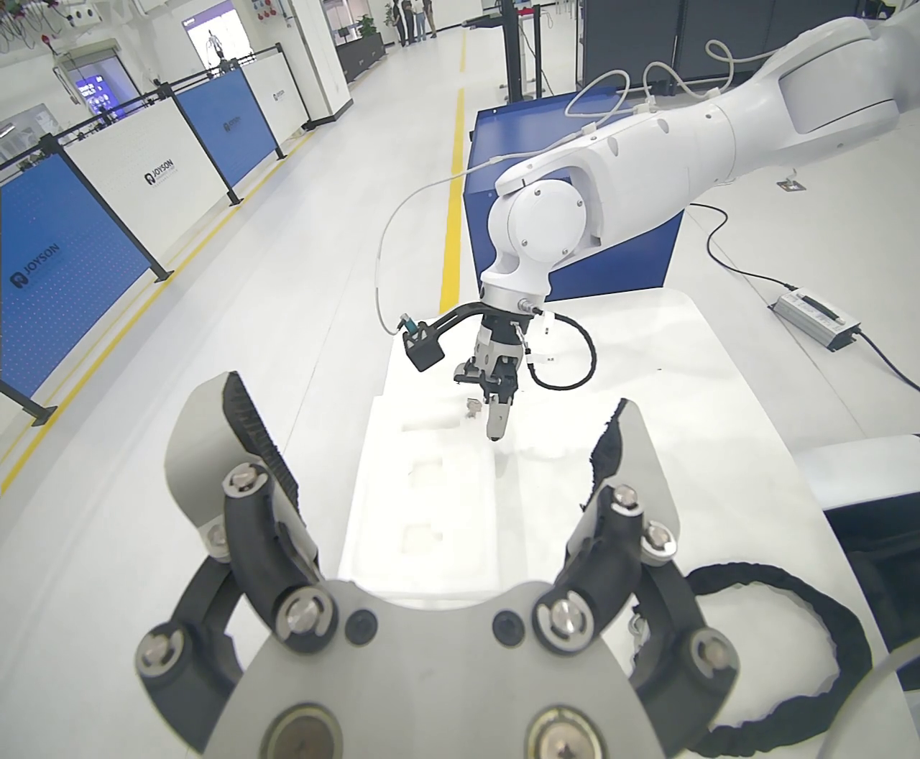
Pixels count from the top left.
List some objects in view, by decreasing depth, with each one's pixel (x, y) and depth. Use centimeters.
1. green potted plant: [366, 26], 540.6 cm
2. white partition panel: [274, 88], 439.0 cm
3. wall display screen: [95, 90], 378.3 cm
4. blue partition panel: [223, 111], 355.2 cm
5. white partition panel: [149, 166], 274.2 cm
6. blue partition panel: [642, 261], 69.7 cm
7. small metal part: [624, 495], 8.7 cm

